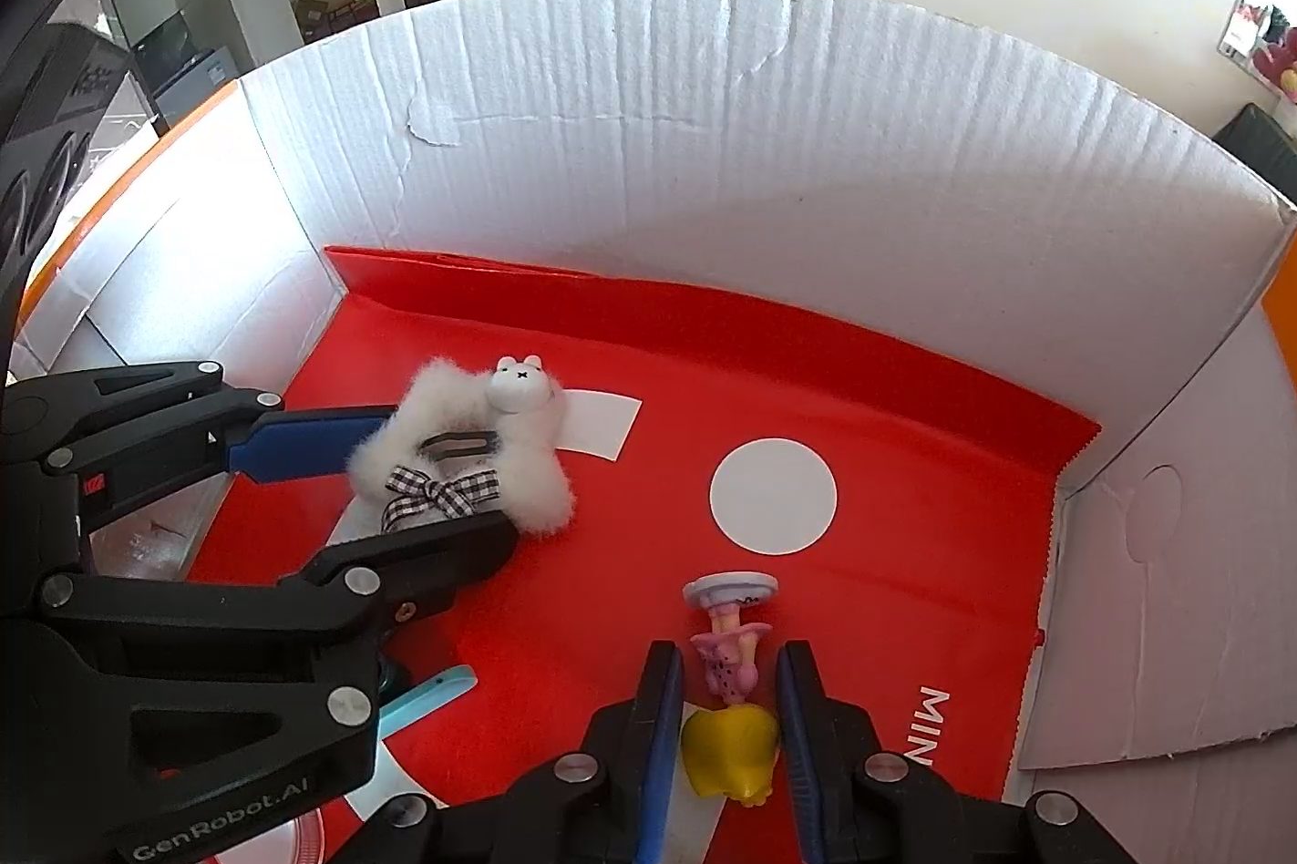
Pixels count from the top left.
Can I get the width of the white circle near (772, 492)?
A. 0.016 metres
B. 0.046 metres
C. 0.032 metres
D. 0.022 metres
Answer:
C
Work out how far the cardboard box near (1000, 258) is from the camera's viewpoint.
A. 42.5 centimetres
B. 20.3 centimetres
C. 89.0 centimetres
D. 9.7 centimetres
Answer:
D
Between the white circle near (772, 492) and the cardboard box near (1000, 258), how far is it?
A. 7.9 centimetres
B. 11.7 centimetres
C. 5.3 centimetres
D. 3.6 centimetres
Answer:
A
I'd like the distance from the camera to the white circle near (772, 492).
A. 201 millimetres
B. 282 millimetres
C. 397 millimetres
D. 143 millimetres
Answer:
D
